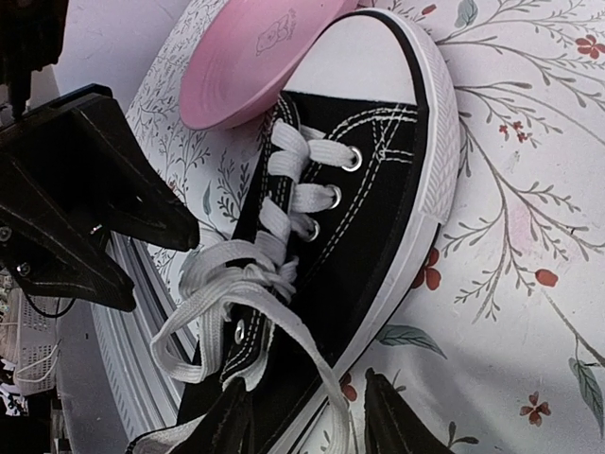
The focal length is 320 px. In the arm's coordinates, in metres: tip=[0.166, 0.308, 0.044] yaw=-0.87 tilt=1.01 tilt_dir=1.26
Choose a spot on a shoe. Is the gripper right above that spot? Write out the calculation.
Shoe: pixel (350, 198)
Going straight down, the gripper lands at: (324, 387)
Gap right in the picture ~ 0.014 m
Gap up in the picture ~ 0.065 m
Picture right, in the arm's axes = (cos(yaw), sin(yaw)) = (cos(-0.87), sin(-0.87)) = (0.645, -0.764)
Picture up, in the arm's axes = (-sin(yaw), cos(yaw)) = (0.764, 0.645)
Move = gap right * picture right + gap up * picture up = 0.014 * (0.645, -0.764) + 0.065 * (0.764, 0.645) = (0.059, 0.031) m
Goal = tip + move = (0.166, 0.308) + (0.059, 0.031) = (0.225, 0.339) m
Distance to move = sqrt(0.059**2 + 0.031**2) = 0.067 m
Lined up (within 0.02 m)? 0.067 >= 0.02, so no
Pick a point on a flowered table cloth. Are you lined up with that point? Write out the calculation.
Flowered table cloth: pixel (492, 347)
Going straight down, the gripper lands at: (324, 387)
Gap right in the picture ~ 0.051 m
Gap up in the picture ~ 0.008 m
Picture right, in the arm's axes = (cos(yaw), sin(yaw)) = (cos(-0.87), sin(-0.87)) = (0.645, -0.764)
Picture up, in the arm's axes = (-sin(yaw), cos(yaw)) = (0.764, 0.645)
Move = gap right * picture right + gap up * picture up = 0.051 * (0.645, -0.764) + 0.008 * (0.764, 0.645) = (0.039, -0.034) m
Goal = tip + move = (0.166, 0.308) + (0.039, -0.034) = (0.205, 0.274) m
Distance to move = sqrt(0.039**2 + (-0.034)**2) = 0.052 m
Lined up (within 0.02 m)? 0.052 >= 0.02, so no
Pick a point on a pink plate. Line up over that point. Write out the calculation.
Pink plate: pixel (247, 56)
Going straight down, the gripper lands at: (324, 387)
Gap right in the picture ~ -0.083 m
Gap up in the picture ~ 0.240 m
Picture right, in the arm's axes = (cos(yaw), sin(yaw)) = (cos(-0.87), sin(-0.87)) = (0.645, -0.764)
Picture up, in the arm's axes = (-sin(yaw), cos(yaw)) = (0.764, 0.645)
Move = gap right * picture right + gap up * picture up = -0.083 * (0.645, -0.764) + 0.240 * (0.764, 0.645) = (0.130, 0.218) m
Goal = tip + move = (0.166, 0.308) + (0.130, 0.218) = (0.296, 0.526) m
Distance to move = sqrt(0.130**2 + 0.218**2) = 0.254 m
Lined up to begin with (within 0.02 m)? 0.254 >= 0.02, so no
